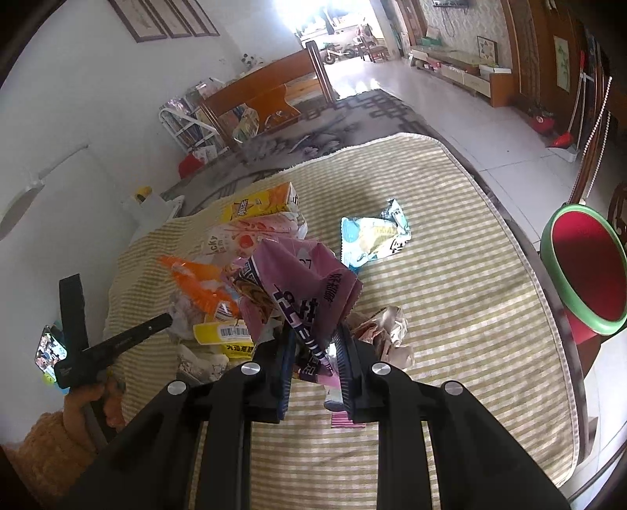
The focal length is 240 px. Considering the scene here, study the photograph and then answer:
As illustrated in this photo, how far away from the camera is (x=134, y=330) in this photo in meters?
0.190

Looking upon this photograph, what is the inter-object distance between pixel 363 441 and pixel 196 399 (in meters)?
0.175

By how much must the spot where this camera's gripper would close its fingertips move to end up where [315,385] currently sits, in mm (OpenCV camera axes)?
(0, 84, 88)

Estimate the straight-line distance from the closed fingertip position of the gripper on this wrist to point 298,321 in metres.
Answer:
0.030

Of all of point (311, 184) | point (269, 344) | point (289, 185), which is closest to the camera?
point (269, 344)

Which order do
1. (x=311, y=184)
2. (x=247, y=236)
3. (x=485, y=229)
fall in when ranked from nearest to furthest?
(x=485, y=229) → (x=247, y=236) → (x=311, y=184)

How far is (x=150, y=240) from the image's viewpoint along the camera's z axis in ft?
1.519

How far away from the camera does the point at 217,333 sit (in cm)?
24.5

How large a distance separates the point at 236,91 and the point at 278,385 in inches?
31.78

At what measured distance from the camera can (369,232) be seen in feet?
0.763

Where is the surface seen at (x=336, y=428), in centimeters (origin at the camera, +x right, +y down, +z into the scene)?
(2.1, 15.2, 18.5)

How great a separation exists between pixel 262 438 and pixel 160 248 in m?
0.448

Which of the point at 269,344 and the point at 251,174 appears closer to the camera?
the point at 269,344

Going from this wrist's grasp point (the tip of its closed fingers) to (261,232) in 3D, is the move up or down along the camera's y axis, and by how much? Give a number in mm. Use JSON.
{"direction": "up", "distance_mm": 78}

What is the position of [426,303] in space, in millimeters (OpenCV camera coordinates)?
(111, 39, 218)

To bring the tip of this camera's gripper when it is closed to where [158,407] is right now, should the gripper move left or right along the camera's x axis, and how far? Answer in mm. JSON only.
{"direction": "left", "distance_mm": 49}

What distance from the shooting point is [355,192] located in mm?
340

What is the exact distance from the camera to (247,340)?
0.235m

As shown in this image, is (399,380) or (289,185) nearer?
(399,380)

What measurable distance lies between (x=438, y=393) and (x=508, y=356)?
166 mm

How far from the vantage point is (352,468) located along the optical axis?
157 millimetres

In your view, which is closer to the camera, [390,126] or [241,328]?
[241,328]

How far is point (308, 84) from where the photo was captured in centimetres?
59.0

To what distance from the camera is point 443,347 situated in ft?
0.620

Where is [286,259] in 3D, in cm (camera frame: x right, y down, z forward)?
(-1.3, -0.2, 11.1)

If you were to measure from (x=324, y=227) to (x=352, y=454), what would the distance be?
0.274 meters

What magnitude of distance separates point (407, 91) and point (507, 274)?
9.570 feet
